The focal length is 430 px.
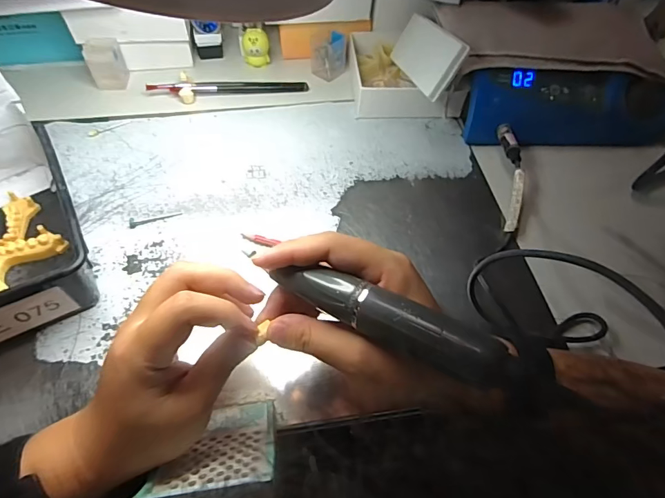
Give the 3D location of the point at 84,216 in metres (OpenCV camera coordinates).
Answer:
(-0.238, -0.031, 0.412)

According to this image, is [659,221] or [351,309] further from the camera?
[659,221]

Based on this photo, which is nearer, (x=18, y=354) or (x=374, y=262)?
(x=374, y=262)

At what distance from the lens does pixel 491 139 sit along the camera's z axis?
1.554 ft

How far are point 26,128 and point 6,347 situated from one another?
7.72 inches

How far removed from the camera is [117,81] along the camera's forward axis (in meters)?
0.52

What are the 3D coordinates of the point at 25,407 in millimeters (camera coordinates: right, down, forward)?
(-225, 116, 314)

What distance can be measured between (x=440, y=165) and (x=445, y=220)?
0.254 ft

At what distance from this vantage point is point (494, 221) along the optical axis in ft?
1.42

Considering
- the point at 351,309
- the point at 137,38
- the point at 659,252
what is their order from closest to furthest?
the point at 351,309 → the point at 659,252 → the point at 137,38

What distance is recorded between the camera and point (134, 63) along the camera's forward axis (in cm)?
53.7

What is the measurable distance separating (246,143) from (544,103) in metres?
0.33

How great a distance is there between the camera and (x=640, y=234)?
0.45 m

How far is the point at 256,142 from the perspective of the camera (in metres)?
0.48

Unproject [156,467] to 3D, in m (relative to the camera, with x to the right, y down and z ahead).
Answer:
(-0.105, 0.131, 0.256)

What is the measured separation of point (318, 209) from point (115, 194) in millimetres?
206

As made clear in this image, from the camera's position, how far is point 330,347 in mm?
239

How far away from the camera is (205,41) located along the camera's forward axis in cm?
55.2

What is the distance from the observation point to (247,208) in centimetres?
42.7

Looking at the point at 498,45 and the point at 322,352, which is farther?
the point at 498,45

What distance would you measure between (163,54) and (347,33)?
234mm

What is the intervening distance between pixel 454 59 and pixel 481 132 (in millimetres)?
89

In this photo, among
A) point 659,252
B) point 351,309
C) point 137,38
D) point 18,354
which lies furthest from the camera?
point 137,38
